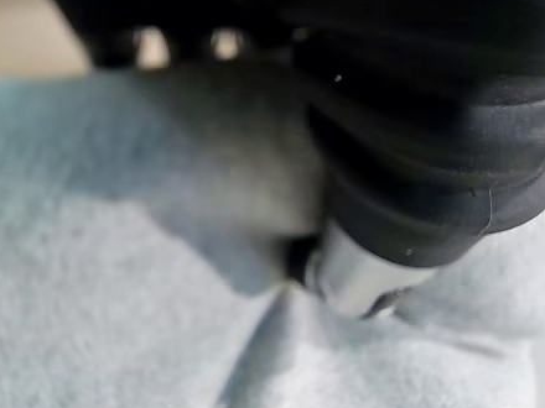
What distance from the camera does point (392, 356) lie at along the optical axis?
0.108 metres

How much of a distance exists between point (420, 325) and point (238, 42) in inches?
3.50

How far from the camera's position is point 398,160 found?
6.2 cm

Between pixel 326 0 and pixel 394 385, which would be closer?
pixel 326 0

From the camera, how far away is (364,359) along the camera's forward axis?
0.107 metres

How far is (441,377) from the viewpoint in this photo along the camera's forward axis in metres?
0.105

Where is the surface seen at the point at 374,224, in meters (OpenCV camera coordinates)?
(0.017, 0.004, 0.068)

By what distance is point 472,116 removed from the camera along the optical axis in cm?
6.0

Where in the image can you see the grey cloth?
(83,299)

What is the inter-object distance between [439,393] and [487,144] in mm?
73

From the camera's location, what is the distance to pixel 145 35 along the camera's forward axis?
107mm

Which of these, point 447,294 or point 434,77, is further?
point 447,294

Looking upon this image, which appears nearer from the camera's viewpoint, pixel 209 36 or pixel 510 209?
pixel 510 209

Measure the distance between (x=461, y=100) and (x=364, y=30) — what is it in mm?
17

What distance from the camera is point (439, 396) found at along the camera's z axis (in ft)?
0.337

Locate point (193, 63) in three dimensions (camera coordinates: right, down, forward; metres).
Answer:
(-0.017, -0.030, 0.083)

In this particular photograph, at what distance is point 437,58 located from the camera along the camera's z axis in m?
0.055
